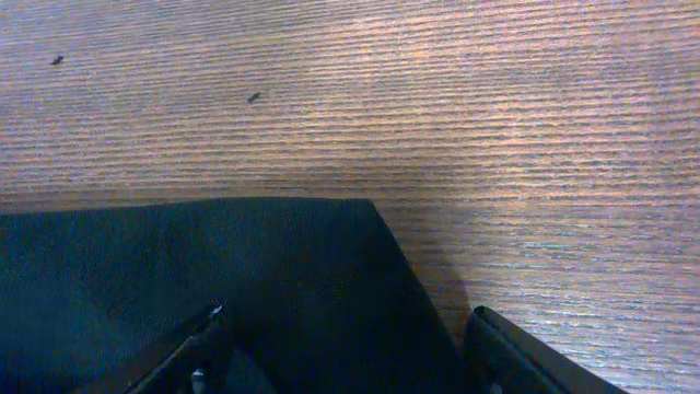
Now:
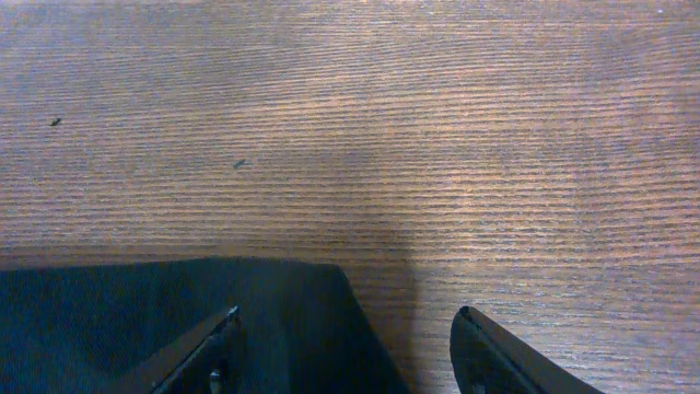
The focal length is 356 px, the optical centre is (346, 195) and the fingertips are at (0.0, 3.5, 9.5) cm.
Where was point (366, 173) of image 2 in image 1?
[398, 103]
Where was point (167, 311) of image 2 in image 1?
[178, 253]
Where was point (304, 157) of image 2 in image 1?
[326, 87]
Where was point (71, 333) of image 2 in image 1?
[78, 276]
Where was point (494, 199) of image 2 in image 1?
[549, 129]
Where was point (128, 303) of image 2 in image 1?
[136, 246]
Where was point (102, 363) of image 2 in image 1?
[113, 311]
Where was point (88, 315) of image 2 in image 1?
[95, 258]
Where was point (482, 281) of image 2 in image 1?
[534, 222]
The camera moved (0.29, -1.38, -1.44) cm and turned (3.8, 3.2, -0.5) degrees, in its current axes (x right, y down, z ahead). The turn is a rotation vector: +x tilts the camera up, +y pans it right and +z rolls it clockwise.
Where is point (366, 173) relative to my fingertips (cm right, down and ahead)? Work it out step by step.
In image 1: (398, 103)
Lens distortion: small
Corrected for the turn = (398, 103) rotated by (-3.8, -3.2, 0.5) degrees = (378, 129)
Shift in y = 129 - 173 = -44 px
Pixels from centre = 129 - 195 = -66 px
Depth = (focal length * move down - pixels from centre * move ahead) / shift = (356 * (-1.38) - (-66) * (-1.44)) / (-44) = (-491.28 - 95.04) / (-44) = -586.32 / (-44) = 13.3 cm
Right of the camera = (x - centre x) * depth / focal length = (366 - 346) * 13.3 / 356 = 0.7 cm
Down from the camera = (y - centre y) * depth / focal length = (173 - 195) * 13.3 / 356 = -0.8 cm
Offset = (right, down, depth) - fingertips = (0.7, -0.8, 13.3) - (0.0, 3.5, 9.5) = (0.7, -4.3, 3.8) cm
Between the fingers? no
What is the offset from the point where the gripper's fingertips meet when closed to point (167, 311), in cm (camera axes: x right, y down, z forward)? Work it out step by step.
In image 1: (178, 253)
Lens distortion: small
Corrected for the turn = (178, 253) rotated by (-3.8, -3.2, 0.5) degrees = (150, 278)
Shift in y = 278 - 311 = -33 px
Pixels from centre = 278 - 195 = 83 px
Depth = (focal length * move down - pixels from centre * move ahead) / shift = (356 * (-1.38) - 83 * (-1.44)) / (-33) = (-491.28 - (-119.52)) / (-33) = -371.76 / (-33) = 11.3 cm
Right of the camera = (x - centre x) * depth / focal length = (167 - 346) * 11.3 / 356 = -5.7 cm
Down from the camera = (y - centre y) * depth / focal length = (311 - 195) * 11.3 / 356 = 3.7 cm
Offset = (right, down, depth) - fingertips = (-5.7, 3.7, 11.3) - (0.0, 3.5, 9.5) = (-5.7, 0.2, 1.8) cm
Between the fingers? no
